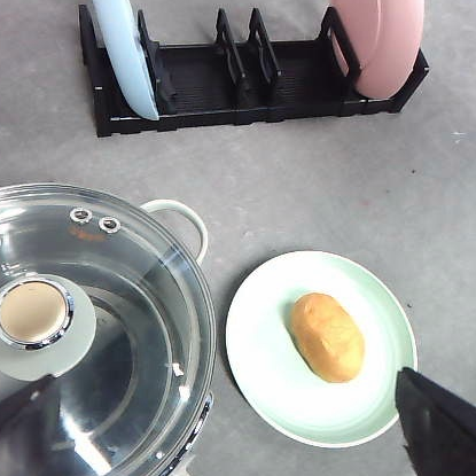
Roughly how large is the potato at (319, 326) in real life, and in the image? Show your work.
Actual span ≈ 9.5 cm
Edges: (300, 297), (354, 377)
Span in the image = √((354 − 300)² + (377 − 297)²) = 97 px
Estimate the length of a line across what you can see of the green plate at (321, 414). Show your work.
Actual span ≈ 20.1 cm
Edges: (286, 433), (352, 262)
Span in the image = √((352 − 286)² + (433 − 262)²) = 183 px
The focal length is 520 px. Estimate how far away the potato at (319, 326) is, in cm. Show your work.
Distance from the camera = focal length × actual span ÷ span in the image = 520 × 9.5 ÷ 97 = 50.9 cm
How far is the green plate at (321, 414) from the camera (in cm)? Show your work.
Distance from the camera = focal length × actual span ÷ span in the image = 520 × 20.1 ÷ 183 = 57.1 cm
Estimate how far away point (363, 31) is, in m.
0.618
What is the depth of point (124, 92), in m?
0.541
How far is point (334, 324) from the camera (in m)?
0.515
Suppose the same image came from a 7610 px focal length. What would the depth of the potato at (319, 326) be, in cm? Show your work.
Distance from the camera = focal length × actual span ÷ span in the image = 7610 × 9.5 ÷ 97 = 745.3 cm
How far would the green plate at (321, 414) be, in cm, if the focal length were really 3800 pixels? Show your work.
Distance from the camera = focal length × actual span ÷ span in the image = 3800 × 20.1 ÷ 183 = 417.4 cm
